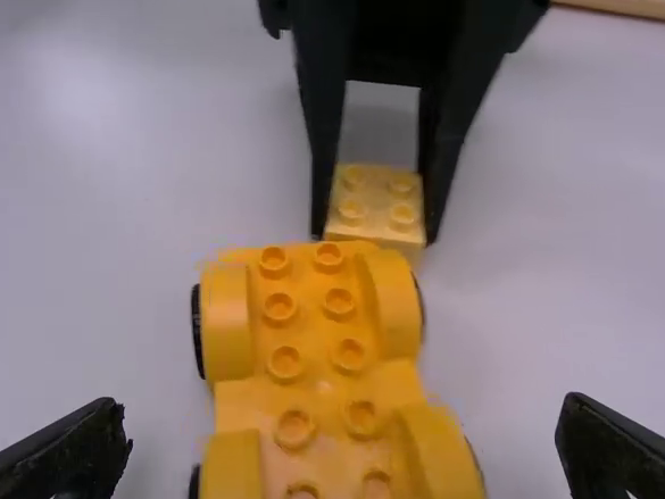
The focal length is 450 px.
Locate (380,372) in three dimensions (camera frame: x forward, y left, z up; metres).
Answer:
(0.111, -0.012, -0.031)

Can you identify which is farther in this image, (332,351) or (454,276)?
(454,276)

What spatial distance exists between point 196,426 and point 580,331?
0.127m

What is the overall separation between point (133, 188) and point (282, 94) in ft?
0.297

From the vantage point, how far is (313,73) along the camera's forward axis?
0.427ft

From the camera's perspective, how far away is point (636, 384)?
0.457 ft

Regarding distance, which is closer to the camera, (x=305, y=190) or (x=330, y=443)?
(x=330, y=443)

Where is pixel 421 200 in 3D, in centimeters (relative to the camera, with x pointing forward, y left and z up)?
(15.3, -3.0, 1.7)

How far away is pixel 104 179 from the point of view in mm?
179

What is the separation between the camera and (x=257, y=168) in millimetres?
190

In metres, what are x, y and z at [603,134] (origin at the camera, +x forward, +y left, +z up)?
(0.229, -0.140, 0.060)

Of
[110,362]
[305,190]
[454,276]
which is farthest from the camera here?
[305,190]

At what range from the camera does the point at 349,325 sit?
12.0 centimetres

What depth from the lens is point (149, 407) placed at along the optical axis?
123mm

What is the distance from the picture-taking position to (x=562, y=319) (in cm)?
15.3

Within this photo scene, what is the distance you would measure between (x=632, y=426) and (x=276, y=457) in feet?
0.225

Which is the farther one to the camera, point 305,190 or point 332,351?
point 305,190

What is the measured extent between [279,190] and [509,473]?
0.127 m

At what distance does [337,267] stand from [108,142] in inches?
5.01

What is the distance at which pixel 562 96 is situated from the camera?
0.249 meters

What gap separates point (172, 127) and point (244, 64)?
6.5 centimetres

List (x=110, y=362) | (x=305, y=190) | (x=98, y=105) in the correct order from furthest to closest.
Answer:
1. (x=98, y=105)
2. (x=305, y=190)
3. (x=110, y=362)

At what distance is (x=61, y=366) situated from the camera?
0.129 metres
